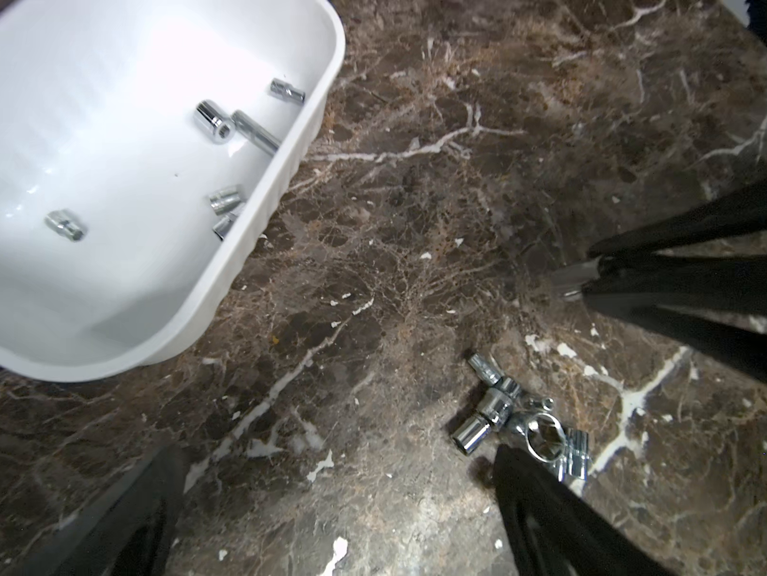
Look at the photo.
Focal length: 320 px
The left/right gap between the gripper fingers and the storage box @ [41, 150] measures 18.9 cm to the left.
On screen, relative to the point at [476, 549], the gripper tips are higher.
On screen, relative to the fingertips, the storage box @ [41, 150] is higher.
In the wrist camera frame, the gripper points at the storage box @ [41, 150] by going up.
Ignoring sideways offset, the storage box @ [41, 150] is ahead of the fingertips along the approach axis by 15.2 cm.
